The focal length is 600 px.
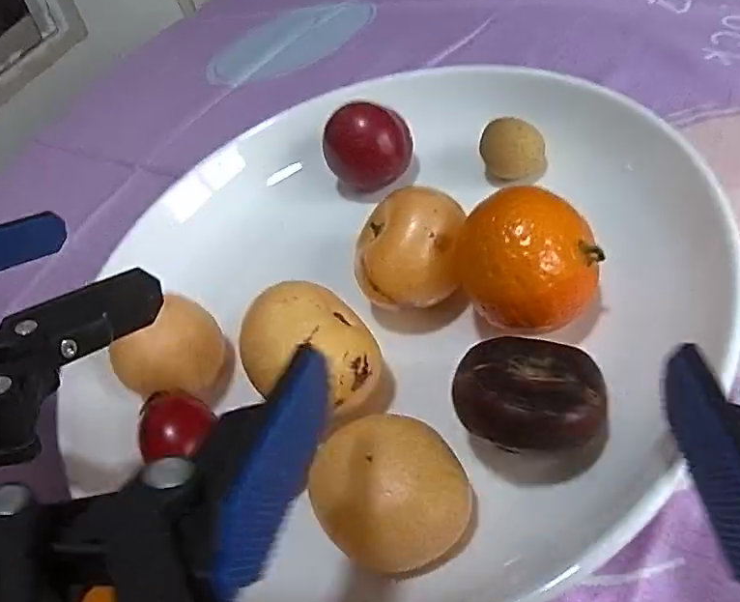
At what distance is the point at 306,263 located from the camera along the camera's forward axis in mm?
260

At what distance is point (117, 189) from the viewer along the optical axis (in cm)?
40.0

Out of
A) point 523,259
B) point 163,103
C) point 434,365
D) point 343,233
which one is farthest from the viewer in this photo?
point 163,103

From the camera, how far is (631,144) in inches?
8.13

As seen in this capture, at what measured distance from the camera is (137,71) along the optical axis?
1.938ft

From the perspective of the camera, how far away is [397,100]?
0.284 metres

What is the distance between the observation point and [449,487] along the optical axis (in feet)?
0.476

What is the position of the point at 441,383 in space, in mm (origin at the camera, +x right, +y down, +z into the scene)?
(23, 28, 196)

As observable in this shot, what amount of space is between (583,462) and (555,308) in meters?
0.047

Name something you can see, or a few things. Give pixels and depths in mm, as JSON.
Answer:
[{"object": "chestnut", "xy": [529, 406], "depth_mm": 152}]

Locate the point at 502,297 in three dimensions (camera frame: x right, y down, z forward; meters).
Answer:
(0.039, -0.001, 0.174)

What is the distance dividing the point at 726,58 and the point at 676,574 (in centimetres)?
27.8

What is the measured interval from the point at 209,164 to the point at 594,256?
202mm

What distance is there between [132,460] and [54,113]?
133.6 cm

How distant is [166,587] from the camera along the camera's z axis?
6.3cm

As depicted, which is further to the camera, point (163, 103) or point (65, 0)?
point (65, 0)

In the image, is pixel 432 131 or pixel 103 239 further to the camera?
pixel 103 239

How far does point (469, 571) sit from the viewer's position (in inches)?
5.59
